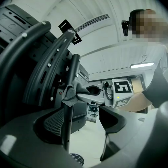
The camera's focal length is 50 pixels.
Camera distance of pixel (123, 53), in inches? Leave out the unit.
56.6
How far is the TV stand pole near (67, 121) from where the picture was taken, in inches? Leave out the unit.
5.0
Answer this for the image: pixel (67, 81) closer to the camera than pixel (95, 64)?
Yes
